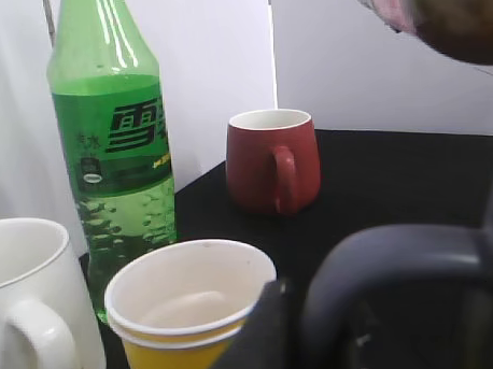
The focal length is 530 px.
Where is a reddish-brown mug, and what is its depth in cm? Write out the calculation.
Pixel: (270, 162)
Edge pixels: (226, 161), (320, 161)
Span in the image = 320 - 226 = 94 px
True span: about 8.7 cm
Depth = focal length * true span / span in the image = 530 * 8.7 / 94 = 49.1 cm
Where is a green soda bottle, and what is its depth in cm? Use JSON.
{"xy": [115, 121], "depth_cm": 29.4}
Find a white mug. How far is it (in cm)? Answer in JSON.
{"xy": [12, 326], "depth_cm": 24.1}
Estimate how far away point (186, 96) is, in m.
0.563
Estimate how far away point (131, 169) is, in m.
0.308
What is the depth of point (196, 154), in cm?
59.1
